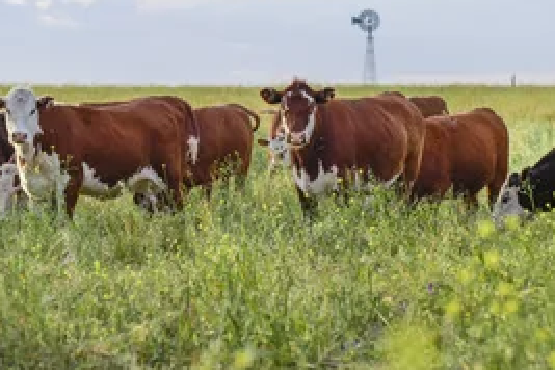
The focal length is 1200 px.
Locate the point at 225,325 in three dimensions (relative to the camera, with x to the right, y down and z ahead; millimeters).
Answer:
(-290, 782, 6757)

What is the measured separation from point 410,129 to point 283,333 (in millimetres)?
9147

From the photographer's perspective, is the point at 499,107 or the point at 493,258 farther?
the point at 499,107

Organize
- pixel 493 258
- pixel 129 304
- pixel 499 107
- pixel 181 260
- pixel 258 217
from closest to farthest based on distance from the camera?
1. pixel 493 258
2. pixel 129 304
3. pixel 181 260
4. pixel 258 217
5. pixel 499 107

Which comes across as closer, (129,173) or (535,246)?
(535,246)

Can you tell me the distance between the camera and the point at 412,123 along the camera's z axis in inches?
613

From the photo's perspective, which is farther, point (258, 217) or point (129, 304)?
point (258, 217)

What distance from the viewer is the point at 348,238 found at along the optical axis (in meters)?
10.1

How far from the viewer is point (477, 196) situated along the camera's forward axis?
17420mm

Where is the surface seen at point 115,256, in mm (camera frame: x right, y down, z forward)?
(-1433, 631, 10658)

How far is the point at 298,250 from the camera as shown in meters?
9.71

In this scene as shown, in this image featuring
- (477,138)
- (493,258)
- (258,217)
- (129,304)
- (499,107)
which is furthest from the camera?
(499,107)

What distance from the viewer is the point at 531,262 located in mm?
7348

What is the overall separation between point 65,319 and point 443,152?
10000mm

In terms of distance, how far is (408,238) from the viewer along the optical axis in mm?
10237

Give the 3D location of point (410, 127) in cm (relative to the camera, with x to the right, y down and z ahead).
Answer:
(172, -74, 1545)

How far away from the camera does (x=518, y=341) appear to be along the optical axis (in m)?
5.42

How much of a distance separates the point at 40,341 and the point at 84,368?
299 millimetres

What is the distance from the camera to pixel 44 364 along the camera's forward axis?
6482 millimetres

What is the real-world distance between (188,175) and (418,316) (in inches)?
347

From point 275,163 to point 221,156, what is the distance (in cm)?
76

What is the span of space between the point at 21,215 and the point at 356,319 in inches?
221

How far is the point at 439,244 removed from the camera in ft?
31.3
